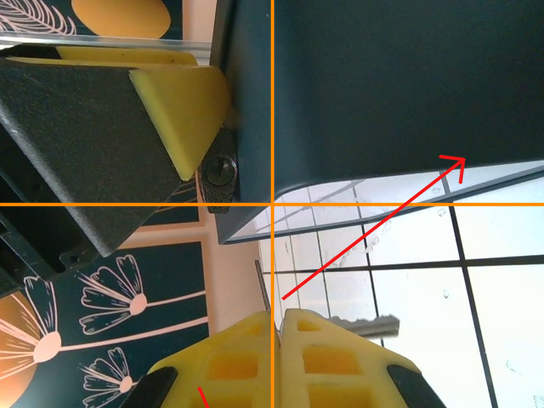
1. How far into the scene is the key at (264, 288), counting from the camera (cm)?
66.4 centimetres
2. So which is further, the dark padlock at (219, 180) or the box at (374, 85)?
The dark padlock
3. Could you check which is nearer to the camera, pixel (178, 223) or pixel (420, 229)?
Pixel (420, 229)
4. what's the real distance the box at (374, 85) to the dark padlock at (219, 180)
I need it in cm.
6.2 centimetres
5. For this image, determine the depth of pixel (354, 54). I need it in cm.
9.1 centimetres
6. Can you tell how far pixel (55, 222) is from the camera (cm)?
10.9 centimetres
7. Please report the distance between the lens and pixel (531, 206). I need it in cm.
14.6 centimetres
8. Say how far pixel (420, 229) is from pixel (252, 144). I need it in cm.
15.6 centimetres
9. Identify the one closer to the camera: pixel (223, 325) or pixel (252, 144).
Pixel (252, 144)
